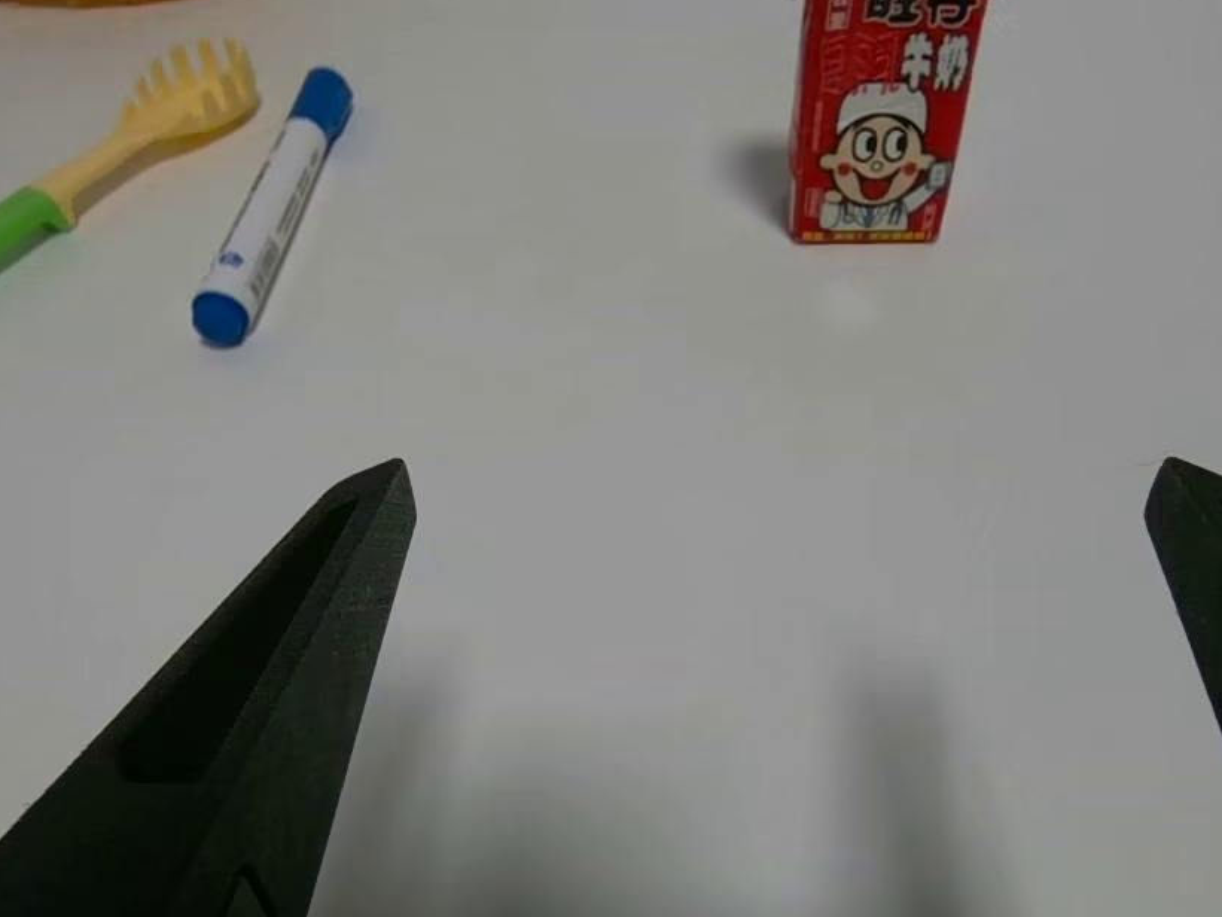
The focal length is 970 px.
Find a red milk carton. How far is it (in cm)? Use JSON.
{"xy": [887, 54], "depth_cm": 26.6}
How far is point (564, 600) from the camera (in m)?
0.224
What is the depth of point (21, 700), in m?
0.207
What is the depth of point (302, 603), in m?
0.092
